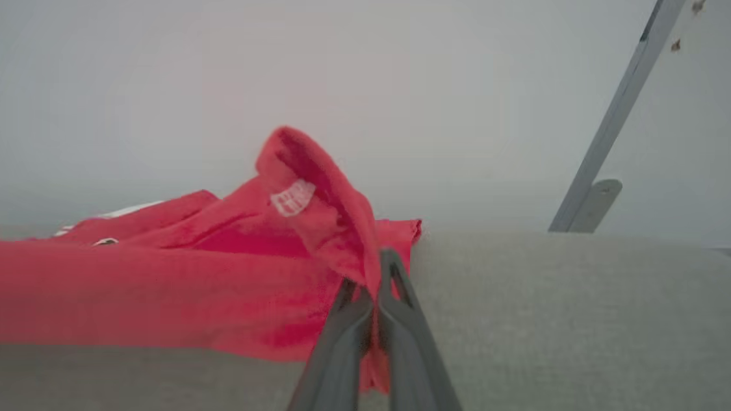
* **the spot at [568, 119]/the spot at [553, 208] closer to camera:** The spot at [568, 119]
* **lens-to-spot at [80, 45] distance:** 30.4 centimeters
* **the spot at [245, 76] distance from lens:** 33.3 centimeters
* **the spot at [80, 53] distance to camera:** 31.0 centimeters
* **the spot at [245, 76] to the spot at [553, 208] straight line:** 45.0 centimeters
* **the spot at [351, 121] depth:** 37.2 centimeters
